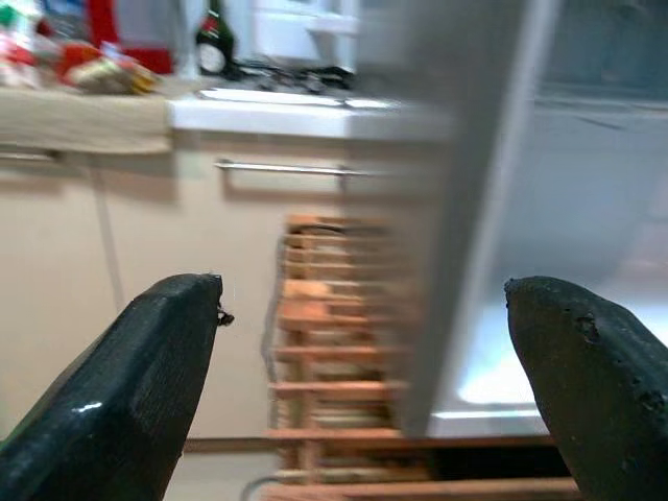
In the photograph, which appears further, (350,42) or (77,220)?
(350,42)

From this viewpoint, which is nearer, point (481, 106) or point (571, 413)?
point (571, 413)

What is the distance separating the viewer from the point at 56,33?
609 millimetres

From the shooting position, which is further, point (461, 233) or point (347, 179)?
point (347, 179)

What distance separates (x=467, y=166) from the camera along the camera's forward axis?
0.215 metres

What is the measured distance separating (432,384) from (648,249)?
1.189ft

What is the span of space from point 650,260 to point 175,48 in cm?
98.6

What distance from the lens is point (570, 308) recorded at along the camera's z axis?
0.076 m

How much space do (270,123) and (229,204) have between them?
0.146 meters

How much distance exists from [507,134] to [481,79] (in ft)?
0.111

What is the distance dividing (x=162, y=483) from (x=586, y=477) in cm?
7.3

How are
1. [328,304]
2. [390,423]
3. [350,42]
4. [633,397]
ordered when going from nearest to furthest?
[633,397]
[390,423]
[328,304]
[350,42]

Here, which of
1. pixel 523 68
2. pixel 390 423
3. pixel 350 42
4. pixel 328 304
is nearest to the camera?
pixel 523 68

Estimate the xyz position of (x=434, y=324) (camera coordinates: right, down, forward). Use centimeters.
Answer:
(6.5, 5.0, 26.5)

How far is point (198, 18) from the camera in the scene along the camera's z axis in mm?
964

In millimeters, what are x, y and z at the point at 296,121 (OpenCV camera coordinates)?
(-50, -178, 610)

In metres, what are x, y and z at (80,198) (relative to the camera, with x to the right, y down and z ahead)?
(-0.392, -0.072, 0.658)

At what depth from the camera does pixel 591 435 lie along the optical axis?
0.071 metres

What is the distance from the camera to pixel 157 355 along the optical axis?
0.216 ft

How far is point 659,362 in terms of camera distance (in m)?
0.062

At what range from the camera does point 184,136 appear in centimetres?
62.2

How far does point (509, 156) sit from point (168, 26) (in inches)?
37.06

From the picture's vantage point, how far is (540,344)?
8.5 cm
